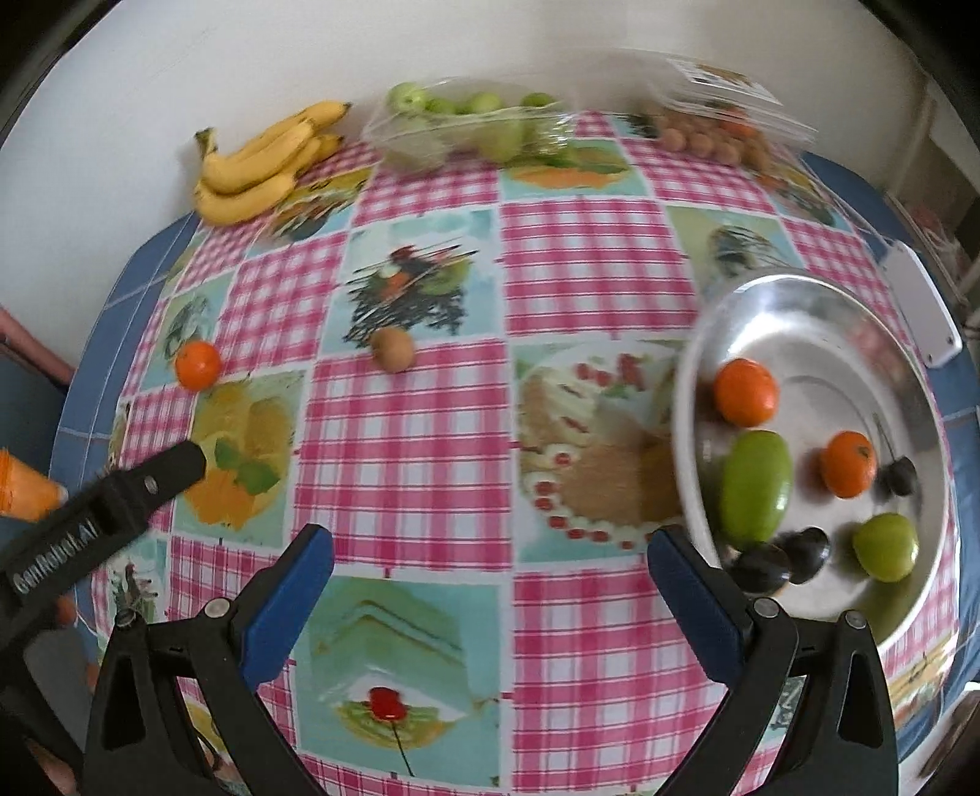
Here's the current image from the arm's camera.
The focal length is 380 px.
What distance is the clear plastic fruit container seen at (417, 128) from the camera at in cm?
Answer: approximately 22.2 cm
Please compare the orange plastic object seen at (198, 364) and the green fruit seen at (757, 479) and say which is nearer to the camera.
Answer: the green fruit
